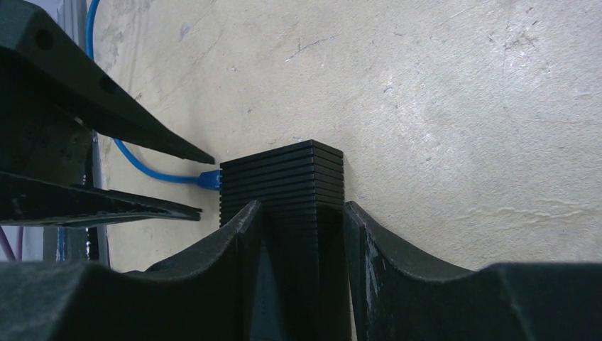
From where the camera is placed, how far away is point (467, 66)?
0.13 meters

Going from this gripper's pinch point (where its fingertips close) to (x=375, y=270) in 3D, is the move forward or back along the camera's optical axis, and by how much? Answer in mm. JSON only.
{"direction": "back", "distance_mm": 65}

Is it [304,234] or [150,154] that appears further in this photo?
[150,154]

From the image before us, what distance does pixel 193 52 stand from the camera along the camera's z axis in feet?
0.89

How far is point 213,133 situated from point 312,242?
0.14 meters

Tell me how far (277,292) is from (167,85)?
232mm

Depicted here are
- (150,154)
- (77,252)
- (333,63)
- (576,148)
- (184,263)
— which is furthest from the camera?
(77,252)

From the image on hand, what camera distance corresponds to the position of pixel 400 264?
81mm

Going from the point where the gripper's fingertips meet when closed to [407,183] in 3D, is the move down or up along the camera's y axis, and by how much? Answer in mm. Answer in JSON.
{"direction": "up", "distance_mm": 22}

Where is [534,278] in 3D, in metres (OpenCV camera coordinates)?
(0.025, 0.011, 0.033)

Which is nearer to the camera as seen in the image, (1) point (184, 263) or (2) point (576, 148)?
(1) point (184, 263)

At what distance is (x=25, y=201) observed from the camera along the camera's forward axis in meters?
0.12

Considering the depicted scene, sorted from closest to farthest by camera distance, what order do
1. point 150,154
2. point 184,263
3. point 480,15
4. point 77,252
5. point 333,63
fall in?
1. point 184,263
2. point 480,15
3. point 333,63
4. point 150,154
5. point 77,252

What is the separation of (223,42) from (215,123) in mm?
68

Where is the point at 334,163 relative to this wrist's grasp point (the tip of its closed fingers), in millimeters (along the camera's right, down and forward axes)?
(16, -32, 3)

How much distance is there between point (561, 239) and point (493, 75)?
0.223 feet

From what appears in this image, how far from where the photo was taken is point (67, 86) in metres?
0.13

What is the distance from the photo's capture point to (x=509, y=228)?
0.12 metres

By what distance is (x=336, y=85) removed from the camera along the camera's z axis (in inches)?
6.81

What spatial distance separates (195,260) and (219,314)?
0.02m

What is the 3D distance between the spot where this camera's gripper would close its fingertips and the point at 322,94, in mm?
79

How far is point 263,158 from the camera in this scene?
156 millimetres

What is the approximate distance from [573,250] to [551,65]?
0.07 metres

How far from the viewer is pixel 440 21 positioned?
5.67 inches

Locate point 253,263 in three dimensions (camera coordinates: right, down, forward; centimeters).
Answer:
(-2.0, 3.4, 11.6)

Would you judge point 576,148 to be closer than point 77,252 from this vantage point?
Yes

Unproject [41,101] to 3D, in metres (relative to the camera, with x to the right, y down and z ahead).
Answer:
(-0.127, -0.035, 0.145)
